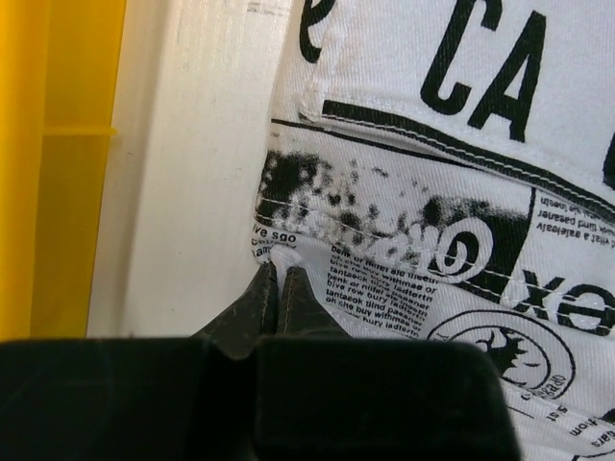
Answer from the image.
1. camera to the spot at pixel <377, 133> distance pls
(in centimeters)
12.0 centimeters.
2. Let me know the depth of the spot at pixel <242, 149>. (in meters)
0.142 meters.
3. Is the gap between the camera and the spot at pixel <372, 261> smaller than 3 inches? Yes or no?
No.
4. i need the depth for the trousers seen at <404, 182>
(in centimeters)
12.3 centimeters.
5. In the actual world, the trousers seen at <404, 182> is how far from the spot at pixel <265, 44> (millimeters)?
68 millimeters.
